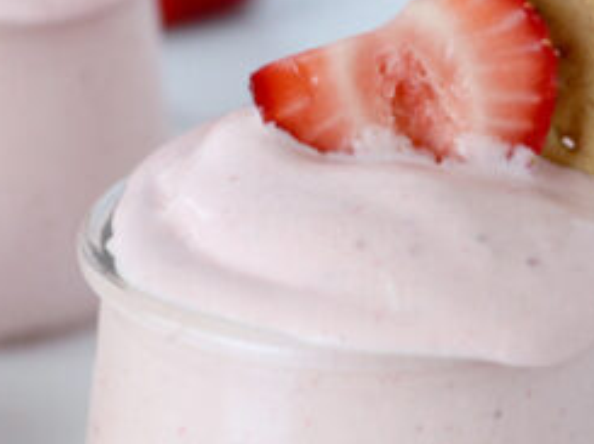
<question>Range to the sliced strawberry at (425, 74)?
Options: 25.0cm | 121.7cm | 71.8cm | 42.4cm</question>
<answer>42.4cm</answer>
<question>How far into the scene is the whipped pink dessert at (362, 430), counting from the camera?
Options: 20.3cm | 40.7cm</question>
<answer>40.7cm</answer>
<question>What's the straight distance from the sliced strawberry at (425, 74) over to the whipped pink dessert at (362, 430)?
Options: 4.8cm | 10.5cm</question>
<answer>4.8cm</answer>
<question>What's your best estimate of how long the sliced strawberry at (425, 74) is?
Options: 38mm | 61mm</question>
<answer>38mm</answer>
